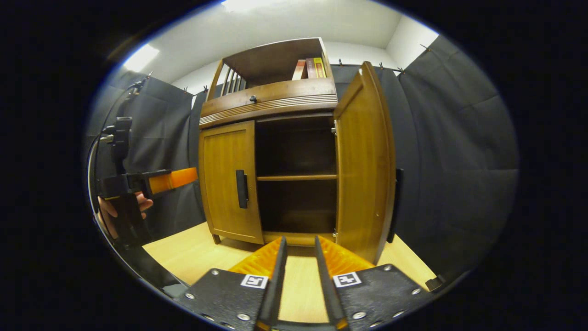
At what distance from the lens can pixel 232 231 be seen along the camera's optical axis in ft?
1.755

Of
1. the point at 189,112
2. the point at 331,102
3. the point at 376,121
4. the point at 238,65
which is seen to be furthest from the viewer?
the point at 189,112

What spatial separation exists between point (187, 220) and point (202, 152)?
3.185 ft

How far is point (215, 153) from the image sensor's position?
52.1 centimetres

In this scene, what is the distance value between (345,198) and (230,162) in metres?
0.418

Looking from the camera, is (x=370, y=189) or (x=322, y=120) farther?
(x=322, y=120)

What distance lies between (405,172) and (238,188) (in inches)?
39.60

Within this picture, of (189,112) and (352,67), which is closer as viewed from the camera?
(352,67)

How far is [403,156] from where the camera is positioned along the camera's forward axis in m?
0.804

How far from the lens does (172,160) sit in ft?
3.167

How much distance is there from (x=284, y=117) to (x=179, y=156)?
3.907 ft

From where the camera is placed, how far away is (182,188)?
3.348 ft

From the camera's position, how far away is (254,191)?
0.497m

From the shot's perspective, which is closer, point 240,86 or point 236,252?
point 236,252

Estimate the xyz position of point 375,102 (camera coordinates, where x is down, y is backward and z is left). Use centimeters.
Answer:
(-10.4, -16.0, -11.0)

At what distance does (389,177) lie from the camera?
152 millimetres

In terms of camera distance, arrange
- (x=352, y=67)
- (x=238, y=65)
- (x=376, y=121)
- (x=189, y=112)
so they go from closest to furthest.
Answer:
1. (x=376, y=121)
2. (x=238, y=65)
3. (x=352, y=67)
4. (x=189, y=112)

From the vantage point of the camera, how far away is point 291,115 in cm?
47.0

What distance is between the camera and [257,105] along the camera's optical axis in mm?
478

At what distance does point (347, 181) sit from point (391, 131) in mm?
217

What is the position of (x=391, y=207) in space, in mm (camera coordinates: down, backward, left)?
(55, -153, -123)

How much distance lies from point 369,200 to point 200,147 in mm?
637

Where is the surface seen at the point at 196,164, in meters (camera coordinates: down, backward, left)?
(-0.044, -1.151, 0.931)
